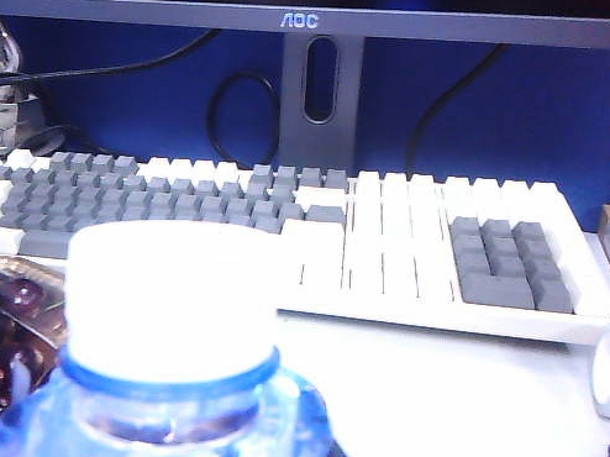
Robot, how far forward along the gripper's pointing direction is the white-and-grey keyboard located at [293, 229] from your fingertips? (in cm) A rough figure will do. 25 cm
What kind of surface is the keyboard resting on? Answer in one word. Desk
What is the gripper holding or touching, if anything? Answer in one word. Unclear
hmm, the white-and-grey keyboard located at [293, 229]... left of my hand or right? right
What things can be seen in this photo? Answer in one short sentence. There is a white-and-grey keyboard, a blue bottle with a white cap, the lower part of an AOC monitor with its stand, some black cables, and some dark round items at the left edge.
